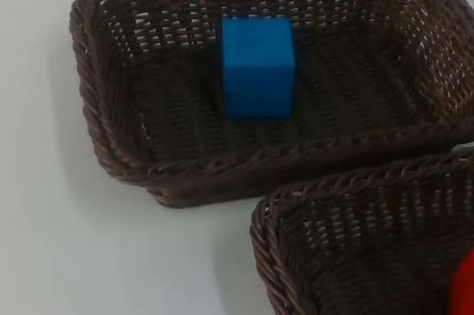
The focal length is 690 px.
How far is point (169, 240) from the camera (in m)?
0.480
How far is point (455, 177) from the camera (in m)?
0.459
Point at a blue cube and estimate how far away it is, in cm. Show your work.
Pixel: (259, 57)
Edge pixels: (258, 18), (258, 117)
Span in the image = 117 - 18 = 99 px
Actual span ≈ 6.9 cm
Distance = focal length * actual span / span in the image = 690 * 6.9 / 99 = 48.1 cm
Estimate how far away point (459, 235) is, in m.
0.482
